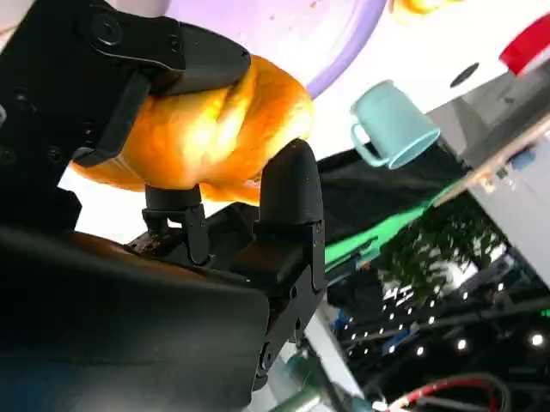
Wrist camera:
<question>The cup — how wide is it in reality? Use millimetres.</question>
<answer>112</answer>
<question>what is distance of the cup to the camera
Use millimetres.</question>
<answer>421</answer>
